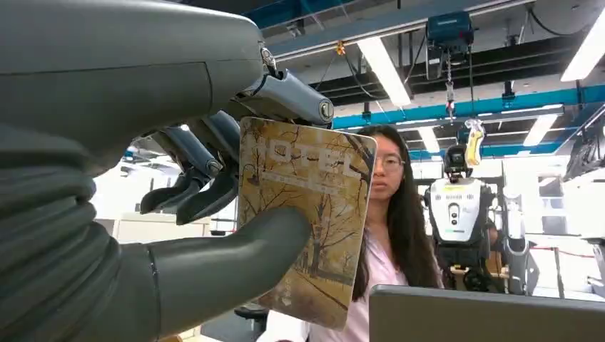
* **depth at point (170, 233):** 59 cm
